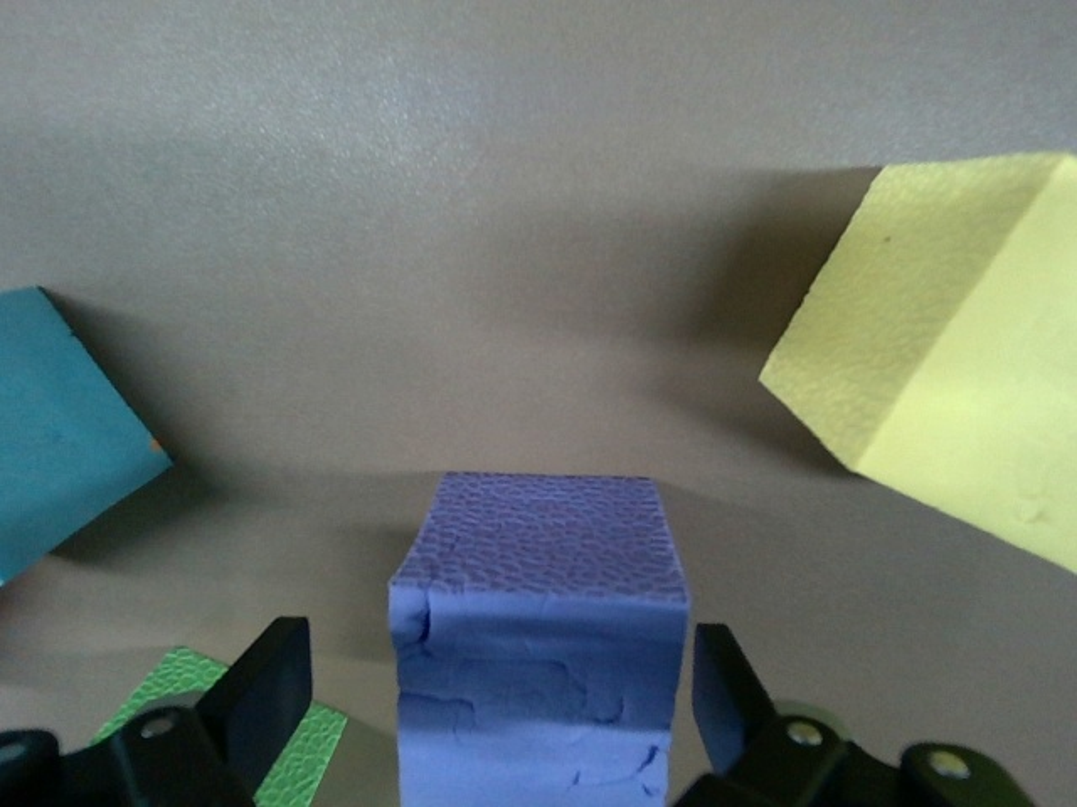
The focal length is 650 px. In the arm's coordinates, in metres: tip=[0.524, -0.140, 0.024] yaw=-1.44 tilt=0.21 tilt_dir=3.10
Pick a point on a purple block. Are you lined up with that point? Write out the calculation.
Purple block: pixel (539, 646)
Going straight down, the gripper lands at: (502, 657)
Error right in the image ≈ 0.011 m
Error up in the image ≈ 0.025 m
Image right, in the arm's axes = (cos(yaw), sin(yaw)) = (cos(-1.44), sin(-1.44)) = (0.130, -0.991)
Image up, in the arm's axes = (-sin(yaw), cos(yaw)) = (0.991, 0.130)
Move = error right · image right + error up · image up = 0.011 · (0.130, -0.991) + 0.025 · (0.991, 0.130) = (0.026, -0.008) m
Target = tip + move = (0.524, -0.140) + (0.026, -0.008) = (0.550, -0.148) m
Length of the move = √(0.026² + (-0.008)²) = 0.027 m
Lined up (within 0.02 m)? 0.027 ≥ 0.02, so no
